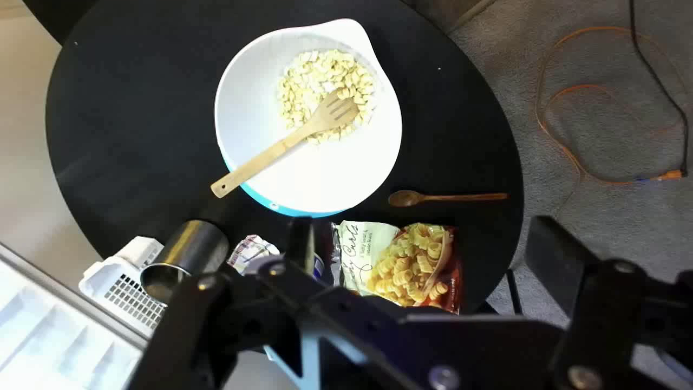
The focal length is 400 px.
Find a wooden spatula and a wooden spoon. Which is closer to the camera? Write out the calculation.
Wooden spatula: pixel (270, 155), depth ≈ 66.0 cm
Wooden spoon: pixel (449, 199), depth ≈ 80.1 cm
Compare the depths: 66.0 < 80.1
Closer to the camera: wooden spatula
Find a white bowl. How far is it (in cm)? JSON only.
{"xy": [243, 97], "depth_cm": 63.1}
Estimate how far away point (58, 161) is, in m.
0.910
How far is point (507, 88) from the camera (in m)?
1.405
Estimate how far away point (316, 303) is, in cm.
9.3
